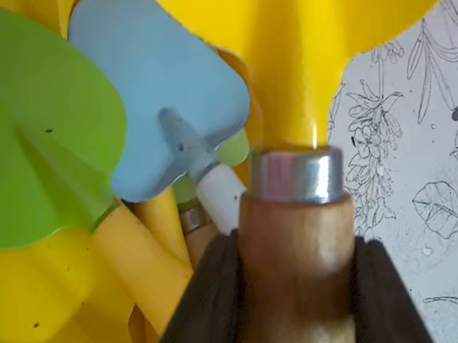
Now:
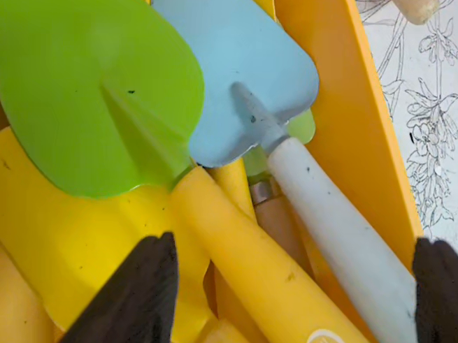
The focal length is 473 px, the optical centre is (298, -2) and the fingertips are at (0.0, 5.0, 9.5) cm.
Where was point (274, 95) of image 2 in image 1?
[204, 118]
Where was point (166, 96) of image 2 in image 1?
[85, 133]
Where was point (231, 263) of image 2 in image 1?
[153, 301]
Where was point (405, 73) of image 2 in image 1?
[346, 76]
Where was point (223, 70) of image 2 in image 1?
[148, 98]
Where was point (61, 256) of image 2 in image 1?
out of view
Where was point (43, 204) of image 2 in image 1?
out of view
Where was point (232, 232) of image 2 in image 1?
[153, 269]
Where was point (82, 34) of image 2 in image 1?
out of view
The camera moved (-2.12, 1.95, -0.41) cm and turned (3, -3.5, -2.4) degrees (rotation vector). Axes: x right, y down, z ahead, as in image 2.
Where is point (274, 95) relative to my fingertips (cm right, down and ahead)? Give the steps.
In image 1: (204, 118)
Lens distortion: small
With the camera's turn undone = (204, 118) rotated by (-3, 3.5, 2.4) degrees = (227, 140)
Parallax in x = 227 − 274 = -47 px
Pixels from centre = 227 − 298 = -71 px
Depth = (focal length × move right − pixels from centre × move ahead) / parallax = (473 × (-2.12) − (-71) × (-0.41)) / (-47) = (-1002.76 − 29.11) / (-47) = -1031.87 / (-47) = 22.0 cm
Right of the camera ≈ -1.1 cm
Down from the camera ≈ 4.2 cm
From the fingertips = (right, down, depth) − fingertips = (-1.1, 4.2, 22.0) − (0.0, 5.0, 9.5) = (-1.1, -0.8, 12.5) cm
Would closing now pinch that exact spot? no
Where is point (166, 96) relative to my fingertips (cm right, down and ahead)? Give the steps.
In image 1: (85, 133)
Lens distortion: small
With the camera's turn undone = (85, 133) rotated by (-3, 3.5, 2.4) degrees = (110, 148)
Parallax in x = 110 − 166 = -56 px
Pixels from centre = 110 − 298 = -188 px
Depth = (focal length × move right − pixels from centre × move ahead) / parallax = (473 × (-2.12) − (-188) × (-0.41)) / (-56) = (-1002.76 − 77.08) / (-56) = -1079.84 / (-56) = 19.3 cm
Right of the camera ≈ -5.4 cm
Down from the camera ≈ 3.8 cm
From the fingertips = (right, down, depth) − fingertips = (-5.4, 3.8, 19.3) − (0.0, 5.0, 9.5) = (-5.4, -1.2, 9.8) cm
Would closing now pinch that exact spot? no
